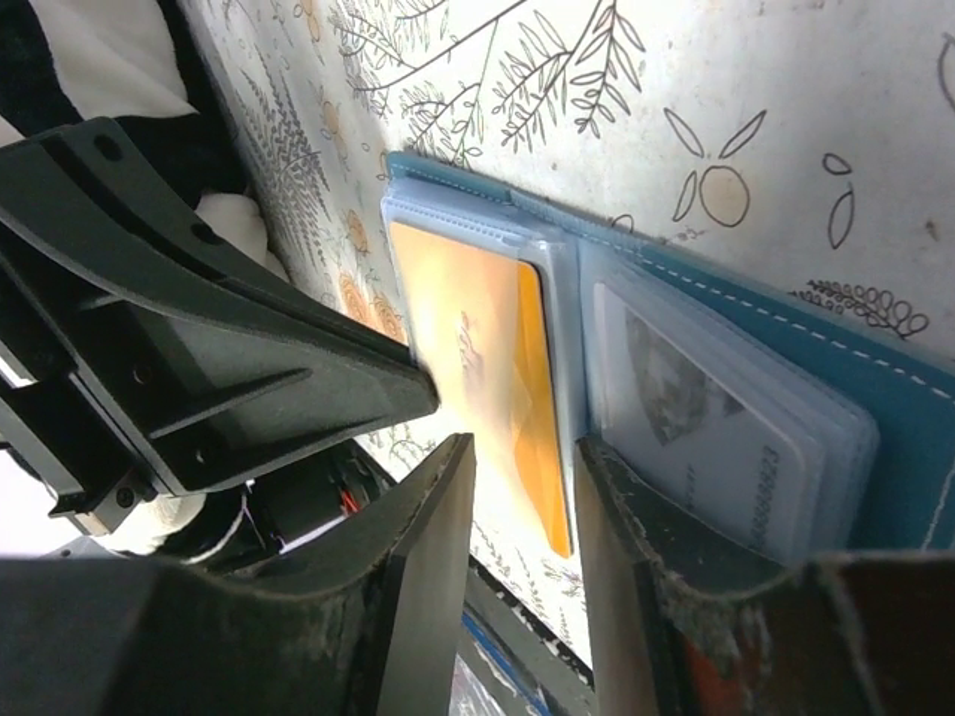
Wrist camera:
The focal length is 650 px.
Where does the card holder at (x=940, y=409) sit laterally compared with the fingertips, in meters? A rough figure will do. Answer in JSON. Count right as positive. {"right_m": 0.05}
